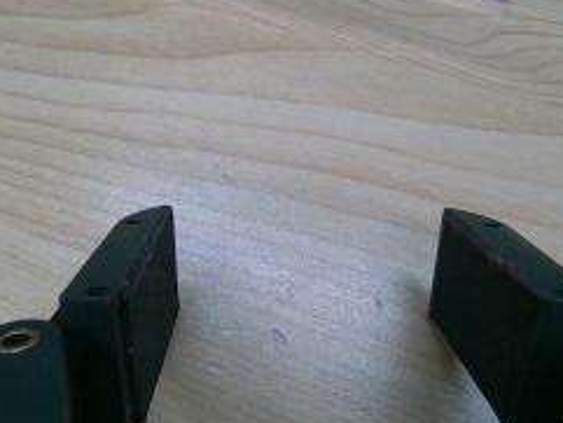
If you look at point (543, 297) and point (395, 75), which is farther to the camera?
point (395, 75)

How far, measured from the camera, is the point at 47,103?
0.440 ft

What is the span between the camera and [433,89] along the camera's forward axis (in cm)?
14.1

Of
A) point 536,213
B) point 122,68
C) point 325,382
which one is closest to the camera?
point 325,382

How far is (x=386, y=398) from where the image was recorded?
0.098 meters

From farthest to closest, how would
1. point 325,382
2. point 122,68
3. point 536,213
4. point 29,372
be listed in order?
1. point 122,68
2. point 536,213
3. point 325,382
4. point 29,372

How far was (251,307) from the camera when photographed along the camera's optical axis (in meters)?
0.106

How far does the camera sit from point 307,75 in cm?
14.2

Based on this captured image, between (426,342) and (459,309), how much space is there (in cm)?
2.0

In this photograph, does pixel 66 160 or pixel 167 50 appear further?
pixel 167 50

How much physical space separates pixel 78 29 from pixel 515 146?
4.98 inches

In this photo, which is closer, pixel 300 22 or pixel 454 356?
pixel 454 356

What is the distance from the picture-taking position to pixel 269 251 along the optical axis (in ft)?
0.372

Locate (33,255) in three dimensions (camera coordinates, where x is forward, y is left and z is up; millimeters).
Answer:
(111, 55, -10)

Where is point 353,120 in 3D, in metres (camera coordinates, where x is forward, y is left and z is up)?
(0.134, -0.019, 0.024)

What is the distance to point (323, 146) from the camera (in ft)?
0.424

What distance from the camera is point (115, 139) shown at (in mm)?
129

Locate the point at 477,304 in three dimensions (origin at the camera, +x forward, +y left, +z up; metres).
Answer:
(0.080, -0.031, -0.015)

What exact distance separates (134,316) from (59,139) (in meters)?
0.079

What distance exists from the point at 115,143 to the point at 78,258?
32 mm

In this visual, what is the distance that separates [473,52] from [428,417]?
0.103m

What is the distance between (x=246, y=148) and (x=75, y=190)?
0.043 m

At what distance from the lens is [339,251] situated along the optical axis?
11.4 cm
